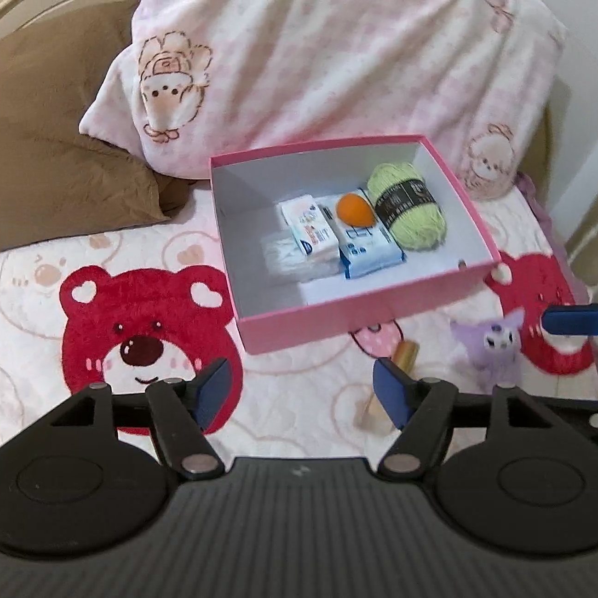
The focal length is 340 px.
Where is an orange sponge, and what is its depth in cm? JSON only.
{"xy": [355, 209], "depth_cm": 42.1}
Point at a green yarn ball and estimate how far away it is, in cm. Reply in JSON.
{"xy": [411, 212], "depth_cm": 40.2}
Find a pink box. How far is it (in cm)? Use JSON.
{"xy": [360, 313], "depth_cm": 34.6}
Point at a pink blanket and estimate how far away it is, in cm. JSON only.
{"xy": [342, 78], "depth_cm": 36.0}
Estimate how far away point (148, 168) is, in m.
0.398
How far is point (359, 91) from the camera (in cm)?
37.5
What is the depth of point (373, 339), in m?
0.403
